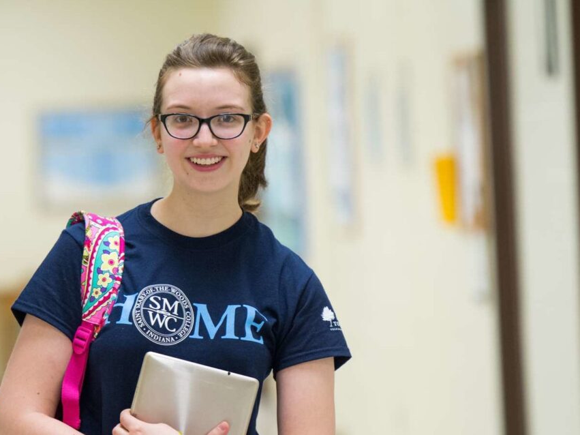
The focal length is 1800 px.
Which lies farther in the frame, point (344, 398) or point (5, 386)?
point (344, 398)

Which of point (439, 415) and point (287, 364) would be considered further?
point (439, 415)

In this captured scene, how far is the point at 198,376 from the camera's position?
2698 mm

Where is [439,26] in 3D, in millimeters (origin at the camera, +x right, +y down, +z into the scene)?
(699, -887, 8392)

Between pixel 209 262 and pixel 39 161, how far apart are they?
14897 mm

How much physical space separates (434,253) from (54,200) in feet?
31.1

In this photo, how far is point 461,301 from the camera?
8.15 metres

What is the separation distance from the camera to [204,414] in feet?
9.06

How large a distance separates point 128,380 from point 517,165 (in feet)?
15.6

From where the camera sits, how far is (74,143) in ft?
58.5

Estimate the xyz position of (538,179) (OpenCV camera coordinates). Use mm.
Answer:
(967, -147, 7002)

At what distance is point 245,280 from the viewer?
288cm

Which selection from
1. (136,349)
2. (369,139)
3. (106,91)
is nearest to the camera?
(136,349)

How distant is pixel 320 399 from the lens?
2869 millimetres

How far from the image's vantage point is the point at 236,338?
2.77 m

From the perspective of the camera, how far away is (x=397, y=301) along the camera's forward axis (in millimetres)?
9544

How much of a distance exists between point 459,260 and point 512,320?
862 millimetres

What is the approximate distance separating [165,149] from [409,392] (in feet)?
21.4

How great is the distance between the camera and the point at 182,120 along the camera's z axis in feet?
9.30

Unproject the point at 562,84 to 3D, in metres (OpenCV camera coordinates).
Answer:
(0.99, -0.48, 6.54)

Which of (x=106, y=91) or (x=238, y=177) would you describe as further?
(x=106, y=91)

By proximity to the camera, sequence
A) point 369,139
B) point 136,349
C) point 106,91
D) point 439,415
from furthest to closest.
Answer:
point 106,91 > point 369,139 > point 439,415 > point 136,349

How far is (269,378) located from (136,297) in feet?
41.0
